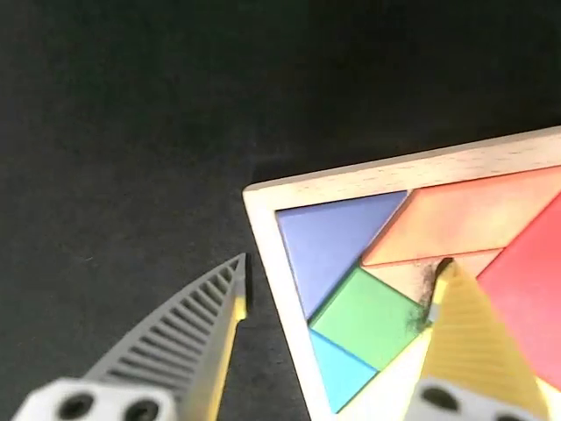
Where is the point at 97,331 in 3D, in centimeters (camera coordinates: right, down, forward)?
(-8.7, 6.3, 20.1)

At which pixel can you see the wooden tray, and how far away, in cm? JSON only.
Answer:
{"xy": [259, 218], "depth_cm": 14.8}

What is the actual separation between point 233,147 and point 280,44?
0.040 m

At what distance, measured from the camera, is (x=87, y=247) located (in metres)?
0.183

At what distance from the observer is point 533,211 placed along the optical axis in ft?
0.419

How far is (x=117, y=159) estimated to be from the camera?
16.2cm

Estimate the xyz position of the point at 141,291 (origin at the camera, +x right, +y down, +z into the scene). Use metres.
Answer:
(-0.060, 0.040, 0.185)

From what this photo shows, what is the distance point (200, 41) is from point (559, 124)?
119mm

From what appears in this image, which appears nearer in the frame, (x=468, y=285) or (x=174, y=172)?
(x=468, y=285)

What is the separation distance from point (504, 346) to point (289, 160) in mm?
87

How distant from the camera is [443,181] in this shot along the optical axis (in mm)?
130

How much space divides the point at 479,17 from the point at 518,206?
5.9 centimetres

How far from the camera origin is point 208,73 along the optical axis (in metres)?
0.142

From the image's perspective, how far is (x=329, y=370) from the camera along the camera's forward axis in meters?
0.169

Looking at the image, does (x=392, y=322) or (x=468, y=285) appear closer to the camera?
(x=468, y=285)

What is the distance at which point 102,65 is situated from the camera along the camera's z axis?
14.9cm

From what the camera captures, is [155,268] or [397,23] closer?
[397,23]

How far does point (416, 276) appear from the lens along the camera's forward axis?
14.4cm
